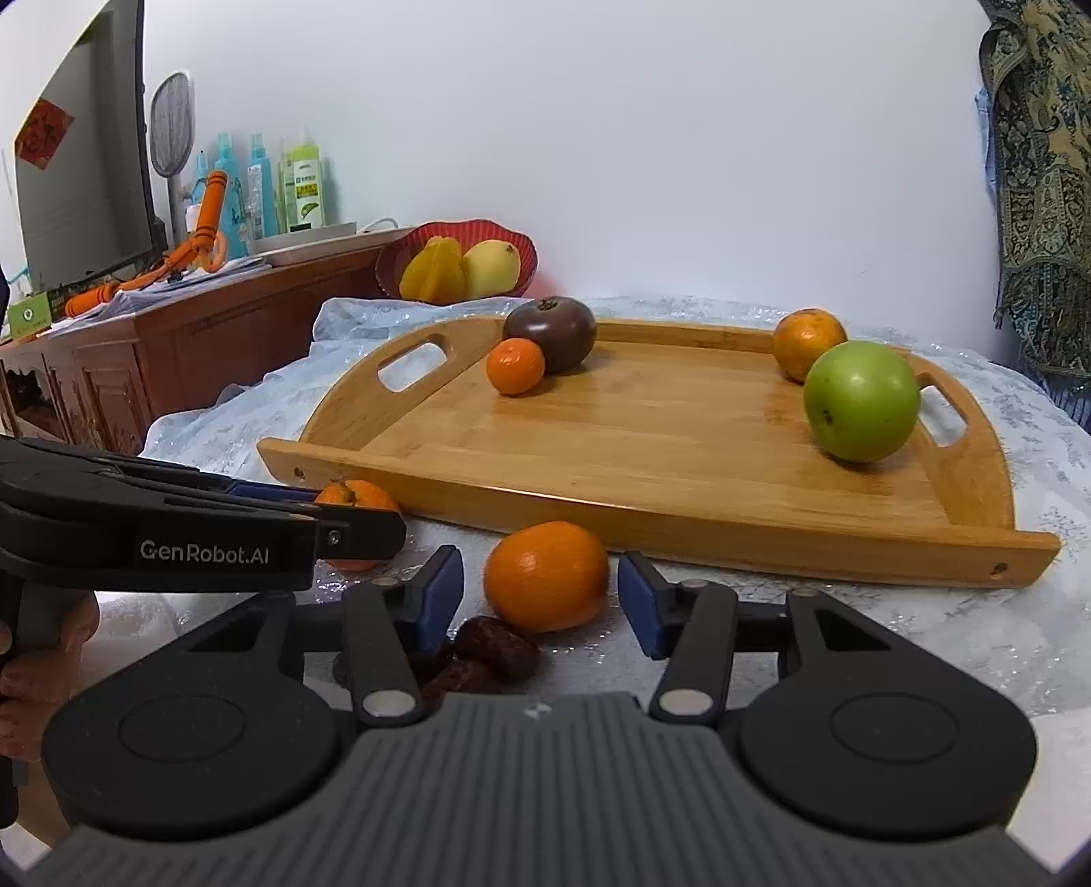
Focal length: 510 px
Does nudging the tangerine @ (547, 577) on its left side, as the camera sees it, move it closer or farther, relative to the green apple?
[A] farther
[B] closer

B

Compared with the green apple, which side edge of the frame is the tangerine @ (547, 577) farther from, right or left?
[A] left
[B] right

B

